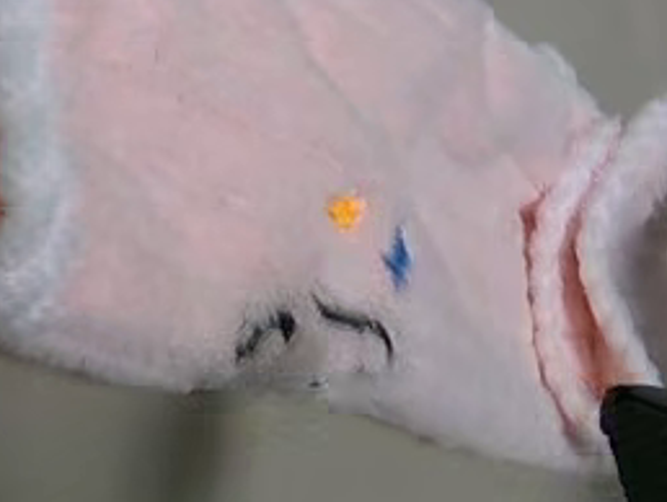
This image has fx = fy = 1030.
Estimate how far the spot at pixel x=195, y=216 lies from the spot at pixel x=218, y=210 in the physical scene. 0.006 metres
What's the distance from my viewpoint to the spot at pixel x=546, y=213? 0.281 metres
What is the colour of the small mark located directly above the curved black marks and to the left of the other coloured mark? Yellow-orange
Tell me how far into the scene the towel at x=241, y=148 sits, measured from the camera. 0.156 metres
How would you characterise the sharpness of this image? Soft and somewhat blurry
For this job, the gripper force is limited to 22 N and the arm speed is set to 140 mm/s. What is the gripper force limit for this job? The gripper force limit is 22 N.
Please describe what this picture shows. A pale, fuzzy piece of fabric with a few small coloured marks lies on a plain greyish surface, with a dark object at the lower right edge.
